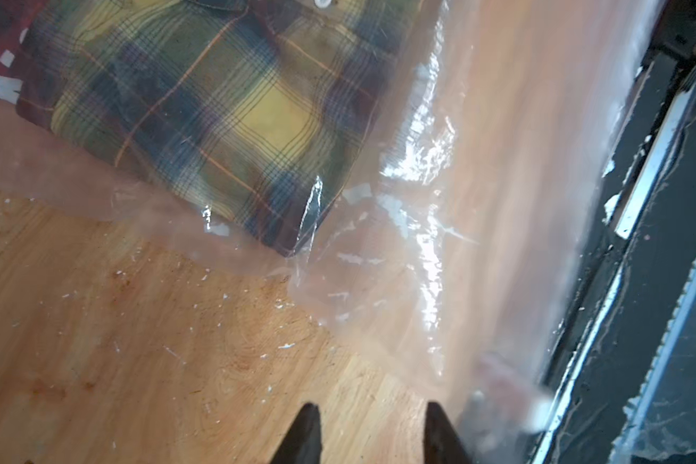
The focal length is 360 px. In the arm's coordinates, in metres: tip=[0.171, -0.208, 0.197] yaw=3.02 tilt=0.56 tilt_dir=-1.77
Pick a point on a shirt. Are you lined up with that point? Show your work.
Shirt: at (213, 45)
Going straight down, the gripper lands at: (355, 310)
Error right in the image ~ -0.100 m
Error up in the image ~ 0.179 m
Image right, in the arm's axes = (cos(yaw), sin(yaw)) = (cos(3.02), sin(3.02)) = (-0.993, 0.121)
Image up, in the arm's axes = (-sin(yaw), cos(yaw)) = (-0.121, -0.993)
Move = error right * image right + error up * image up = -0.100 * (-0.993, 0.121) + 0.179 * (-0.121, -0.993) = (0.078, -0.190) m
Goal = tip + move = (0.171, -0.208) + (0.078, -0.190) = (0.249, -0.398) m
Distance to move = sqrt(0.078**2 + (-0.190)**2) = 0.205 m
Lined up (within 0.02 m)? 0.205 >= 0.02, so no
